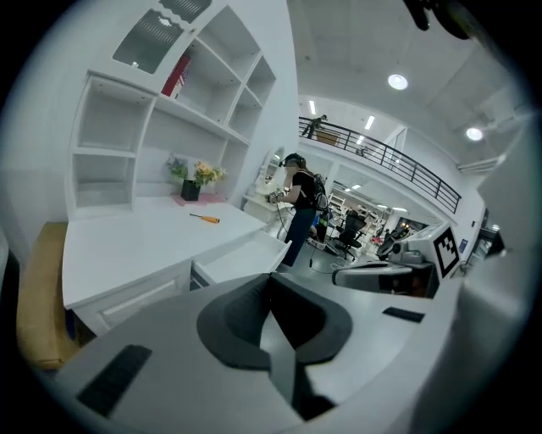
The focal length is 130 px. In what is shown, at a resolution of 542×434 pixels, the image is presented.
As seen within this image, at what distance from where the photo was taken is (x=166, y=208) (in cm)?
58.5

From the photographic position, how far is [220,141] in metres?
0.96

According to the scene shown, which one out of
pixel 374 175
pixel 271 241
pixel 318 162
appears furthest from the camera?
pixel 318 162

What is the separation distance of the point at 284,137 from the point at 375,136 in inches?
174.40

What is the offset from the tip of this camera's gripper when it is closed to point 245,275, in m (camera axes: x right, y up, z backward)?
(-0.124, -0.238, -0.465)

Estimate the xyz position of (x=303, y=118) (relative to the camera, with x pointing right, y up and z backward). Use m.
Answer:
(1.259, 3.538, -3.969)

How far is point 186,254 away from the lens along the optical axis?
37.9cm

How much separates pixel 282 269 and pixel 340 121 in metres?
5.42

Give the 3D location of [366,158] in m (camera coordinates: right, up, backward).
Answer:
(3.148, 1.834, -3.376)

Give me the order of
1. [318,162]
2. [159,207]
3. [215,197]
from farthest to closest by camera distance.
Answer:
[318,162] → [215,197] → [159,207]

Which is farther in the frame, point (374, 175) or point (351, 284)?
point (374, 175)

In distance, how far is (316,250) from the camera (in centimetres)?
282.2

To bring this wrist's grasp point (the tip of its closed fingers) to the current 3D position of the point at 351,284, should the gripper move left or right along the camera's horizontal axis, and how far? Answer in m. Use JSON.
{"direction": "right", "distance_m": 0.092}

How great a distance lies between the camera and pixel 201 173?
2.251 feet

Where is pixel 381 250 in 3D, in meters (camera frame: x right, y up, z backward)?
(2.927, -0.942, -2.645)

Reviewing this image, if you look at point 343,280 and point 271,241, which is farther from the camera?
point 271,241

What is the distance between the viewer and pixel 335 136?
3774 mm

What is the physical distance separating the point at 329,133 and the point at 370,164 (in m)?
1.75

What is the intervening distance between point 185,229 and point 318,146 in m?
4.59

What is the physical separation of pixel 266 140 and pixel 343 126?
4.41 m

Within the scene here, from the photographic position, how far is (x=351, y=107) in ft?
11.23

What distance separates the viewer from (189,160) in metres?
0.80

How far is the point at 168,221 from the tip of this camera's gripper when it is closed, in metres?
0.61

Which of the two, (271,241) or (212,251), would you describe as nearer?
(212,251)

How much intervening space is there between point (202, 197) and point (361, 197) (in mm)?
5320

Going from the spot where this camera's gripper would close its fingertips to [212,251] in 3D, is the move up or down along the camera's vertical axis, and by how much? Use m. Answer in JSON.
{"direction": "down", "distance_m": 0.100}

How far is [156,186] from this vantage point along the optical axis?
0.65 m
